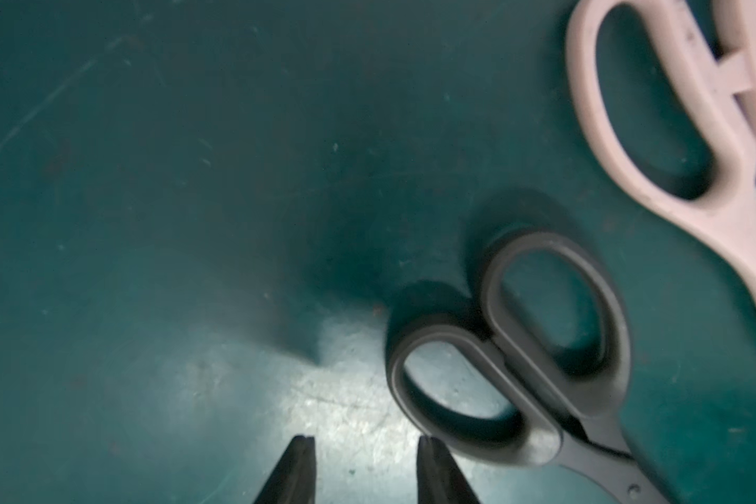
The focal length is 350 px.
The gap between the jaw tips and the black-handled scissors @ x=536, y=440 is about 58 millimeters.
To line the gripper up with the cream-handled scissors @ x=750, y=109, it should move 104 millimeters to the right and 79 millimeters up.
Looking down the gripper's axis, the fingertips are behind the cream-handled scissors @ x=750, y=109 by 41 millimeters.
